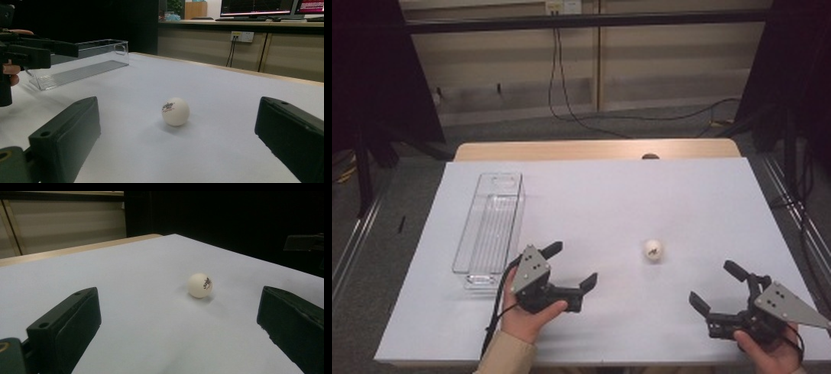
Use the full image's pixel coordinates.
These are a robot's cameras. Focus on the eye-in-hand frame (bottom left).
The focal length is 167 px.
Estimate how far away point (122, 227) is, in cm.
173.7
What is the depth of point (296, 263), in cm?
67.6
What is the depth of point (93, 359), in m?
0.164
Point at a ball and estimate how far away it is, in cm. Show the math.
Position in the image: (200, 285)
Edges: (187, 285), (212, 285)
Size in the image = 212 - 187 = 25 px
Real size ≈ 3.7 cm
Distance = focal length * real size / size in the image = 167 * 3.7 / 25 = 24.7 cm
